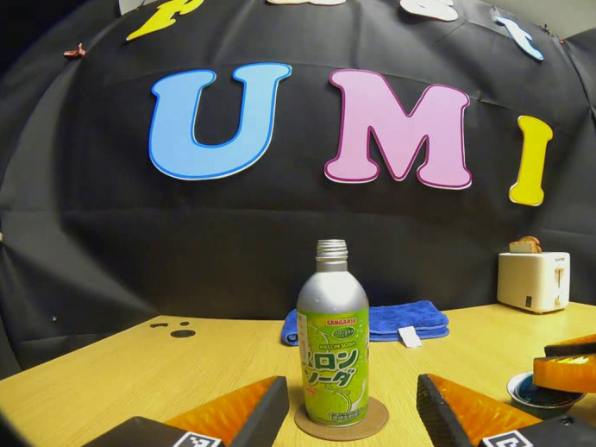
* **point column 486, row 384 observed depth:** 22 cm
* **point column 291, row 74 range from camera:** 54 cm
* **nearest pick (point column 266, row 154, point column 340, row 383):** point column 340, row 383
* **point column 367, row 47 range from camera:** 54 cm
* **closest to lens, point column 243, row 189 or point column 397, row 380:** point column 397, row 380
